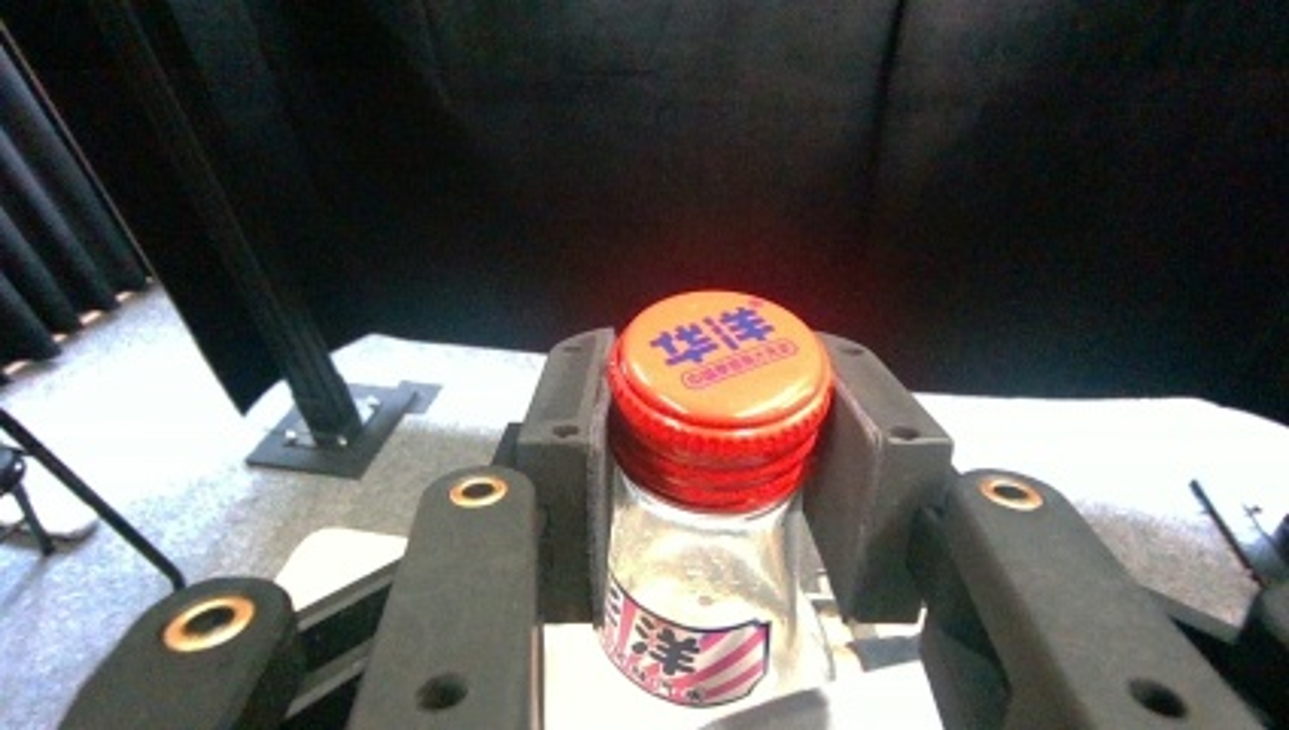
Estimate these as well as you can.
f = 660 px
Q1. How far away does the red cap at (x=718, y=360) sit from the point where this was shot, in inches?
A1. 3.6 inches

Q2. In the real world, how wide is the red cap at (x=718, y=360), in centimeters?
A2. 2.8 centimeters

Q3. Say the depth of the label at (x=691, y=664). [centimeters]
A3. 9.5 centimeters

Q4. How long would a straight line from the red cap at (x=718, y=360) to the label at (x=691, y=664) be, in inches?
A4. 1.7 inches

